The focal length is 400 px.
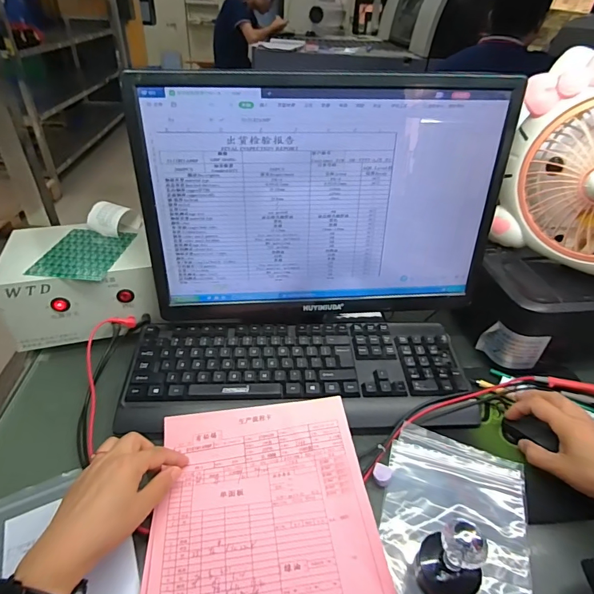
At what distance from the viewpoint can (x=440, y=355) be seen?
0.55 meters

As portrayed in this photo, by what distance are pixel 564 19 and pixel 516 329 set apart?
2010mm

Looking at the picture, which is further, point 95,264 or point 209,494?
point 95,264

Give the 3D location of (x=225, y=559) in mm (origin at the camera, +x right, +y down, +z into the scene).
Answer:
(-65, 237, 359)

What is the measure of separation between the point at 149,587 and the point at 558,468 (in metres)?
0.41

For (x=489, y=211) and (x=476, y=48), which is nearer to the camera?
(x=489, y=211)

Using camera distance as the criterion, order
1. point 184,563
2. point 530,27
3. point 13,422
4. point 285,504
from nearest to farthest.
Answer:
1. point 184,563
2. point 285,504
3. point 13,422
4. point 530,27

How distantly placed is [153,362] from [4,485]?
201 millimetres

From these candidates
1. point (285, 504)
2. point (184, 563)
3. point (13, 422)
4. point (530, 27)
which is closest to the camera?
point (184, 563)

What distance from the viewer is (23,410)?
502 millimetres

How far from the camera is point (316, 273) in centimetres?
53.3

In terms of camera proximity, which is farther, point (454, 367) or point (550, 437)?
point (454, 367)

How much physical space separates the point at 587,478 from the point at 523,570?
0.355 feet

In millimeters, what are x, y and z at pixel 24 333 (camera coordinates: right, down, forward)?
(-361, 49, 528)

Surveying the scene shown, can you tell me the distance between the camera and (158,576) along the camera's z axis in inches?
13.51

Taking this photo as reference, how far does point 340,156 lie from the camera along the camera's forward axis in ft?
1.52

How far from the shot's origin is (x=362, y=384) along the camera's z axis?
1.650 feet

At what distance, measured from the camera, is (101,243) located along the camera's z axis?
1.863 feet

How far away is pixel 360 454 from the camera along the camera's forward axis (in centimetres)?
45.0

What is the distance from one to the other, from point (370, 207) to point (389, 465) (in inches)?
12.03

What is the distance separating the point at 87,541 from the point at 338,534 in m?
0.22

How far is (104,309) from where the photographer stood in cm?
54.4

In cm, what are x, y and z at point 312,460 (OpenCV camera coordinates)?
(1.7, 18.0, 43.8)
